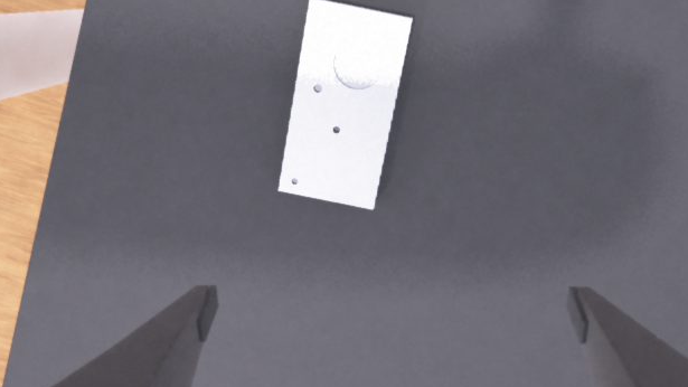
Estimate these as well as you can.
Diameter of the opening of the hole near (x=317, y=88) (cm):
0.5
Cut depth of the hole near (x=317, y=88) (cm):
0.6
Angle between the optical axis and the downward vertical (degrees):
17
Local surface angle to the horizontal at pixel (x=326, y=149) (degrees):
0
